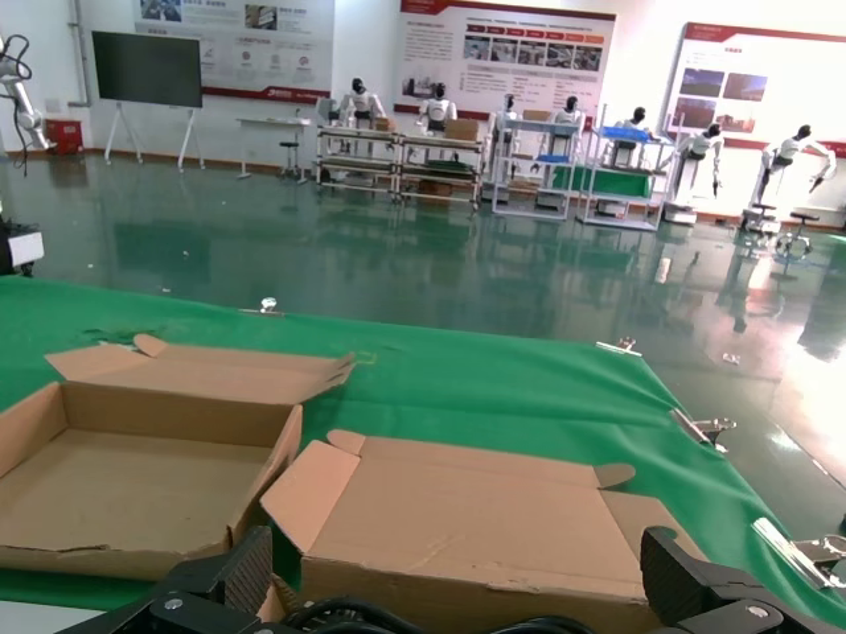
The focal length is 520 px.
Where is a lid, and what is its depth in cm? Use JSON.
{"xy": [213, 373], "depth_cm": 63.6}
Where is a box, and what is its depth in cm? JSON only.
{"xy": [139, 462], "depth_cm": 47.8}
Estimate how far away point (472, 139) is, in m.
6.52
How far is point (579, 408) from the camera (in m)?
0.66
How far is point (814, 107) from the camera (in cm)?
622.3
